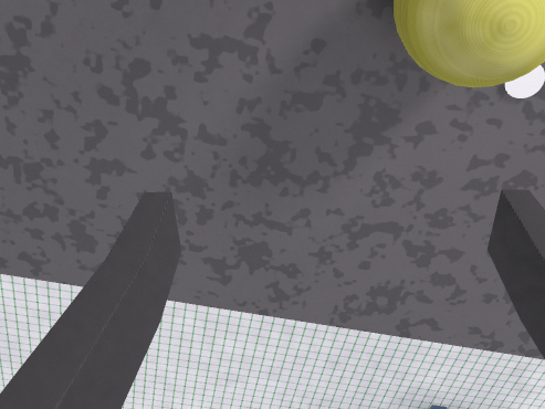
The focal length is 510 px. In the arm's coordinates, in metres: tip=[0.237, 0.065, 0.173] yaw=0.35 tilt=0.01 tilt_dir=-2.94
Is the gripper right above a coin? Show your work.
Coin: at (526, 84)
Where the gripper would land: (324, 88)
Error right in the picture ≈ 0.098 m
Error up in the picture ≈ 0.003 m
Picture right, in the arm's axes = (cos(yaw), sin(yaw)) = (cos(0.35), sin(0.35)) = (0.939, 0.343)
Picture up, in the arm's axes = (-sin(yaw), cos(yaw)) = (-0.343, 0.939)
Move = error right · picture right + error up · picture up = 0.098 · (0.939, 0.343) + 0.003 · (-0.343, 0.939) = (0.091, 0.036) m
Target = tip + move = (0.237, 0.065) + (0.091, 0.036) = (0.328, 0.101) m
Distance to move = √(0.091² + 0.036²) = 0.098 m
Lined up (within 0.02 m)? 0.098 ≥ 0.02, so no
